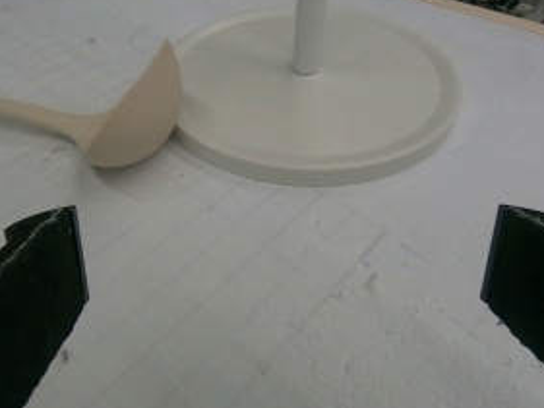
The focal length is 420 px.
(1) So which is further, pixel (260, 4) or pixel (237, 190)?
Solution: pixel (260, 4)
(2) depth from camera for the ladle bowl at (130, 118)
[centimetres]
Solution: 21.6
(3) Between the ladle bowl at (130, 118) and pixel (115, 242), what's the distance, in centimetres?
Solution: 6.5
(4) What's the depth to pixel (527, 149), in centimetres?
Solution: 26.0
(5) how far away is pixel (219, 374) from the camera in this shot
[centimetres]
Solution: 16.2
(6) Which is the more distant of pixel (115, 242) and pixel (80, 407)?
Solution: pixel (115, 242)
